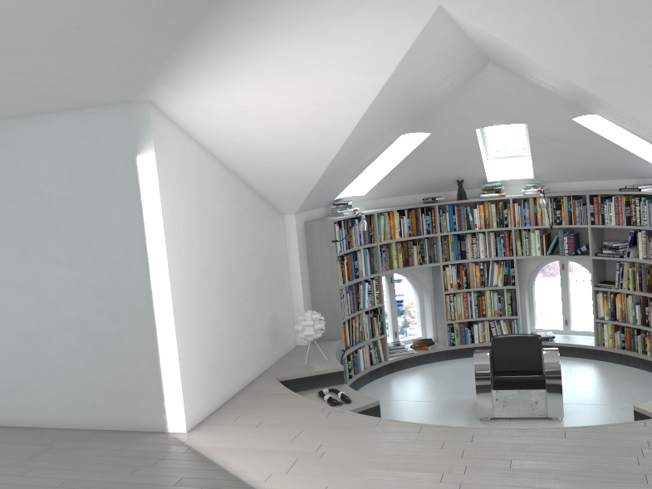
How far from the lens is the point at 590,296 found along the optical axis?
31.7 meters

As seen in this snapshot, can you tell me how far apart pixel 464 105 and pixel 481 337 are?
10.5 feet

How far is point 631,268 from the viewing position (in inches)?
337

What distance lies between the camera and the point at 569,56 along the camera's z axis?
15.6 ft

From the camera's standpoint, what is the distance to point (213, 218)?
646 centimetres

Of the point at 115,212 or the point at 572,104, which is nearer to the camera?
the point at 115,212

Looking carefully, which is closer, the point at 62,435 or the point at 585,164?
the point at 62,435

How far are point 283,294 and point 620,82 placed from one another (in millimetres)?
4167

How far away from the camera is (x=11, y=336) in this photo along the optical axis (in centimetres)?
621

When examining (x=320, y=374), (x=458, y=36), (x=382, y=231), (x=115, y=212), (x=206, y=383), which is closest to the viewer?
(x=458, y=36)

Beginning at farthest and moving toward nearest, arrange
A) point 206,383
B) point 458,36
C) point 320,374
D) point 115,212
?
point 320,374 > point 206,383 > point 115,212 > point 458,36

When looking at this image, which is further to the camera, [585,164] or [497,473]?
[585,164]

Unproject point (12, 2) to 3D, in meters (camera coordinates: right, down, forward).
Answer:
(-1.88, -1.45, 4.34)

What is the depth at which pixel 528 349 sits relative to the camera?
7.73m

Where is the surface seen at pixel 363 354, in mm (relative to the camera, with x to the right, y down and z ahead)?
(449, 1323, 8922)

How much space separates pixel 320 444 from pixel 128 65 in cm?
301

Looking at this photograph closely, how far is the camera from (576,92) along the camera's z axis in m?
5.88

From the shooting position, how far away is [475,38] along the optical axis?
5.46 meters

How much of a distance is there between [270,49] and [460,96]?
11.8ft

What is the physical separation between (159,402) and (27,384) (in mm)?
1275

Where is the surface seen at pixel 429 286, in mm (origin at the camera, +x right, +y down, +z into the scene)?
(1379, 552, 9850)

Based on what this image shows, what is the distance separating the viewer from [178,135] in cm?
593

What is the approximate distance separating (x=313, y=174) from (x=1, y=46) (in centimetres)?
299
